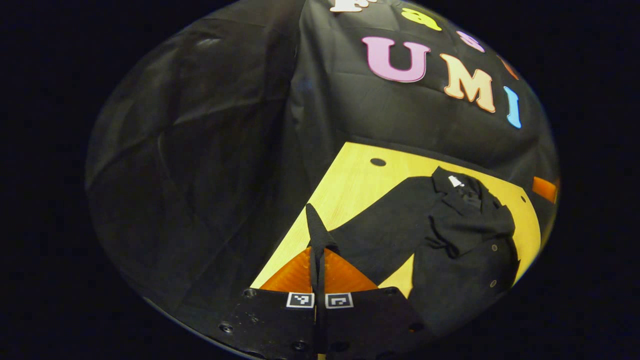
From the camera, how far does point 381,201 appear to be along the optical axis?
325mm

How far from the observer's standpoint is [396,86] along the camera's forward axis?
53.2 cm

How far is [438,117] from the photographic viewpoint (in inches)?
20.67

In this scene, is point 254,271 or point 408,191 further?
point 254,271

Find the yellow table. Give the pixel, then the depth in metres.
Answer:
(355, 184), 0.378 metres

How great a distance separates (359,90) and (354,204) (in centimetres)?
63.1

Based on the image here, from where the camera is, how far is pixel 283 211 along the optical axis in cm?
77.5

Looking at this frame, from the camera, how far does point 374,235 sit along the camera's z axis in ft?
0.82

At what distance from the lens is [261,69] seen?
37.6 cm

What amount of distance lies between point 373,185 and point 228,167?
380mm

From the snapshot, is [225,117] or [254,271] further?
[254,271]

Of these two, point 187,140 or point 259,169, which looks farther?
point 259,169

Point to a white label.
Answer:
(456,181)

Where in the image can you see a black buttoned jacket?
[450, 235]

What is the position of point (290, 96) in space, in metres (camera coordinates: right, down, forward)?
(-0.140, -0.468, 0.652)

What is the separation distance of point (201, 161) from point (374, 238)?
15.50 inches

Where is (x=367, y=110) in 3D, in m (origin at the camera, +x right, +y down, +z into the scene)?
(0.230, -0.389, 0.665)

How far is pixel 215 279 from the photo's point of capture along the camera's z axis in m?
0.29

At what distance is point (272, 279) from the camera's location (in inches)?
3.26

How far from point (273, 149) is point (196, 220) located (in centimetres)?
42.4
